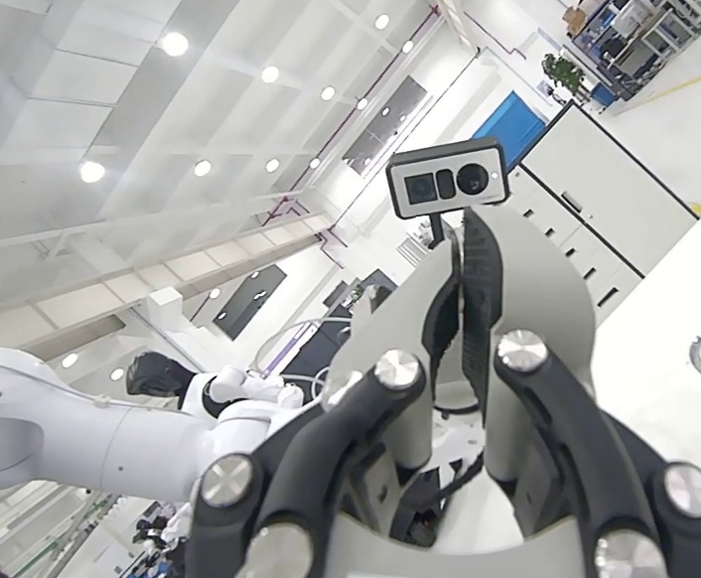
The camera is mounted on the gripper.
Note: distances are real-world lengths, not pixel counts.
(1) Judging from the image, how far is point (216,515) from point (543,253)?
Solution: Around 0.08m.
(2) Judging from the image, how far is point (658,215) from point (137,151)?
Solution: Around 4.97m.
(3) Judging from the image, how far is point (335,162) from point (122,252)?
Solution: Around 3.15m.
(4) Can you tell me whether point (543,253) or point (358,150) is closer to the camera?
Solution: Point (543,253).
(5) i need the depth for point (335,162)
Solution: Around 7.34m.
(6) Give me the depth of point (216,515).
Solution: Around 0.08m.
(7) Nearer to camera: point (122,252), or point (137,151)?
Solution: Point (137,151).
